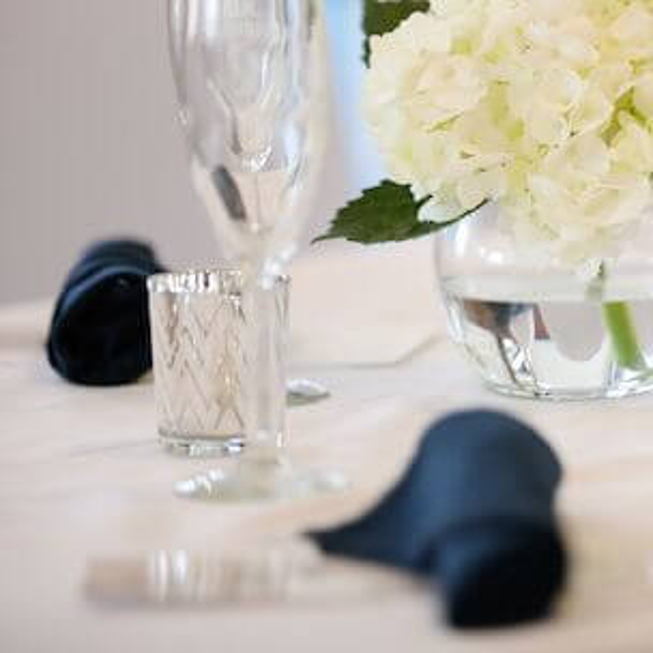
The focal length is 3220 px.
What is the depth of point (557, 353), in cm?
134.3
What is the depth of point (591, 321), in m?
1.34
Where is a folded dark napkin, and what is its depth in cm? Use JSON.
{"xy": [469, 520], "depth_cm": 106.0}
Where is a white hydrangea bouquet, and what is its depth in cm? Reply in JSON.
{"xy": [563, 84], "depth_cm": 128.1}
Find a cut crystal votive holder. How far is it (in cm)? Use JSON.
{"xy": [202, 357], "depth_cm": 128.5}
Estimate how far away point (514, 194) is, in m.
1.31
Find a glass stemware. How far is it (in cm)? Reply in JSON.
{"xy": [254, 166], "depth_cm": 117.4}
